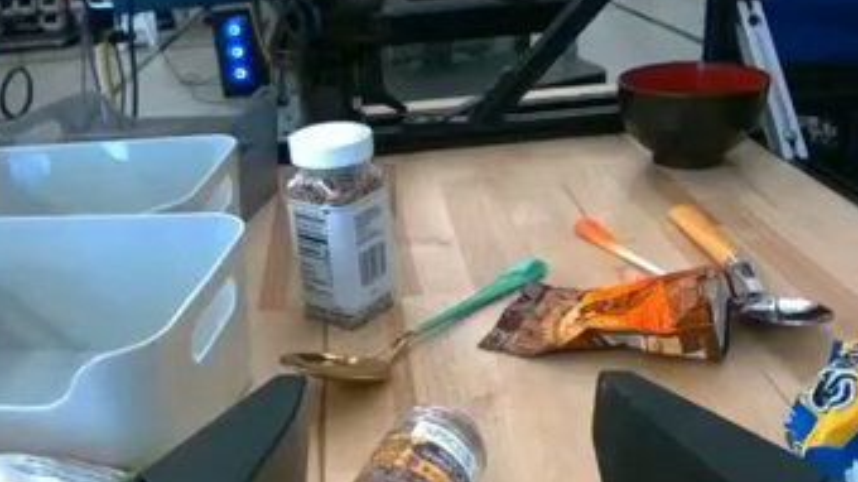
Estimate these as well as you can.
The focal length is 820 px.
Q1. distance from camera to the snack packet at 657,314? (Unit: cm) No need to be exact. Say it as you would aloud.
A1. thirty-nine centimetres

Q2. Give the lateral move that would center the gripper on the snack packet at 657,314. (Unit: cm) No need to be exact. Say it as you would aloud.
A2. right by twelve centimetres

